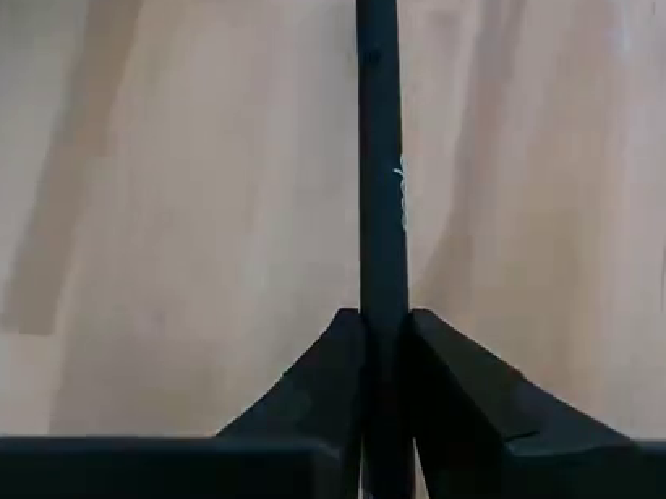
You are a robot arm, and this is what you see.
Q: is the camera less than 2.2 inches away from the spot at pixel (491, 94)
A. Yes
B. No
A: B. No
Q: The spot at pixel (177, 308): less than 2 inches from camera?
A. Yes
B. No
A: B. No
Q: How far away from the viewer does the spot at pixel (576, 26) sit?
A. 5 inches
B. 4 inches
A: A. 5 inches
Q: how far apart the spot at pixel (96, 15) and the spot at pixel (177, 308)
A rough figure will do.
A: 3 inches
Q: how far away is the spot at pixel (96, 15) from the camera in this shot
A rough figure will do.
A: 6 inches
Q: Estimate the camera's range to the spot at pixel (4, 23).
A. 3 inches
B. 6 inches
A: B. 6 inches
